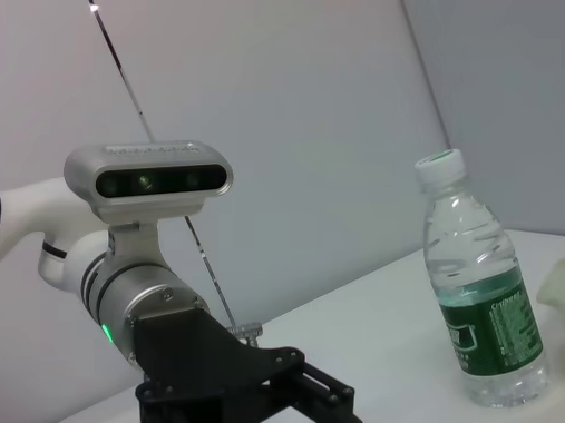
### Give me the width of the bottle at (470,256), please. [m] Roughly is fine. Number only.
0.06

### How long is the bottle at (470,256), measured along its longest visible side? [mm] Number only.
180

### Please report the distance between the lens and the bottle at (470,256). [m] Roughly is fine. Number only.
0.44

